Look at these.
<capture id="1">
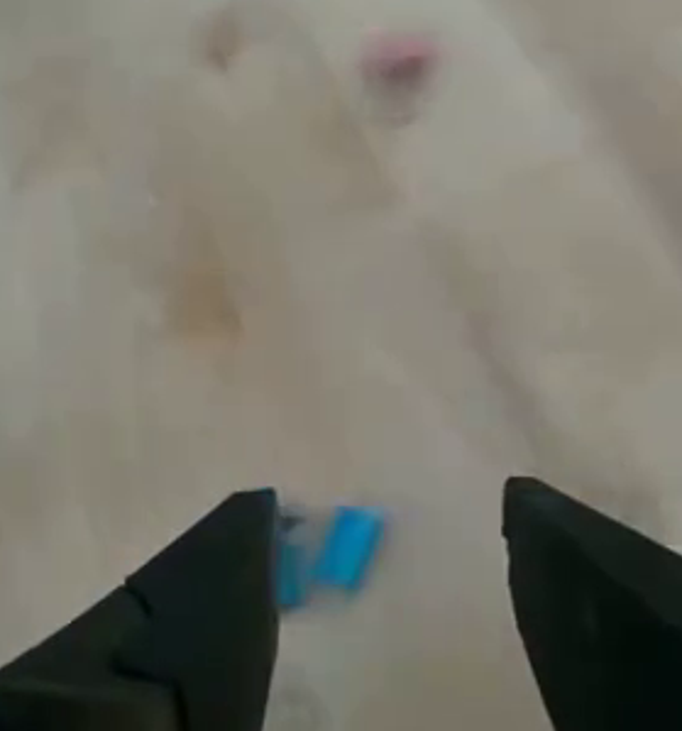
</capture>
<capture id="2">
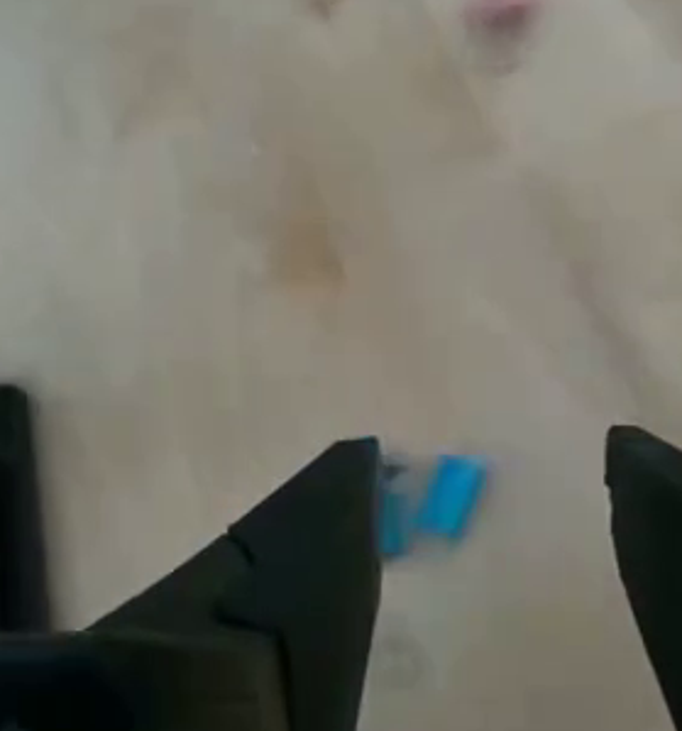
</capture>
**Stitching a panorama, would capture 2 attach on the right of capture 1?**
no

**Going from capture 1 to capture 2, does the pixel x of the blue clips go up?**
yes

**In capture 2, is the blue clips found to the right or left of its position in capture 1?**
right

